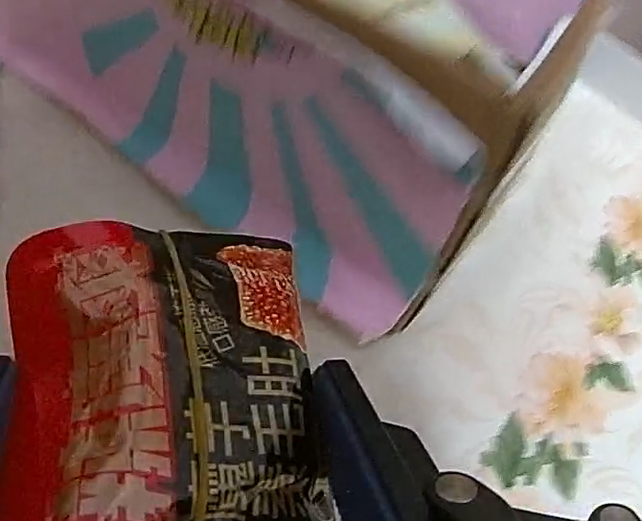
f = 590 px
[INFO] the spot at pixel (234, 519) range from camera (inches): 4
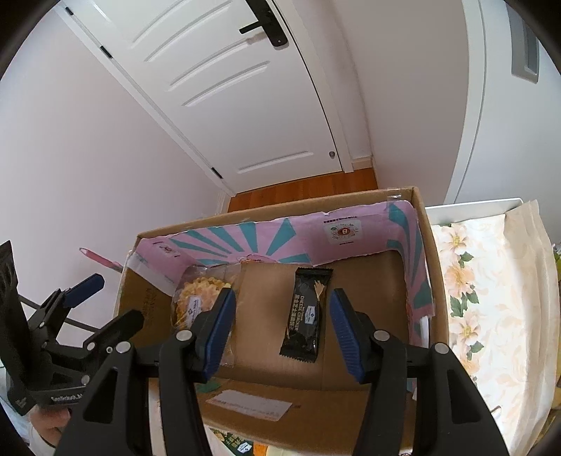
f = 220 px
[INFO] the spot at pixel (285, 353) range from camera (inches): 8
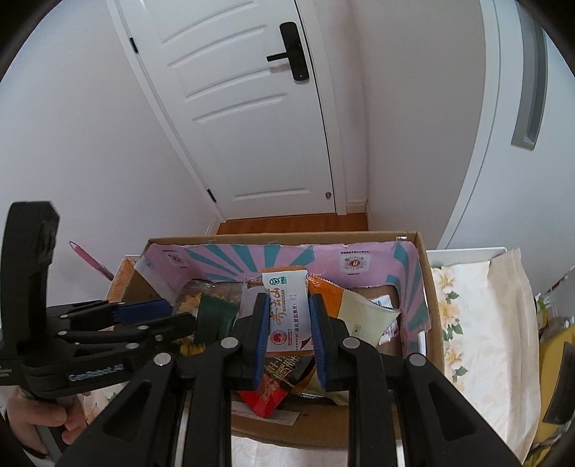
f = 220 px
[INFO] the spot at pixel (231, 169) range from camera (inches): 45
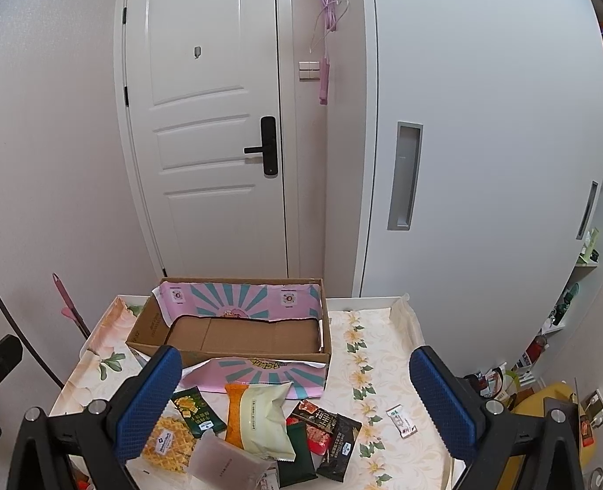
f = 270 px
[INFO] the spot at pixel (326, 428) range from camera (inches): 12
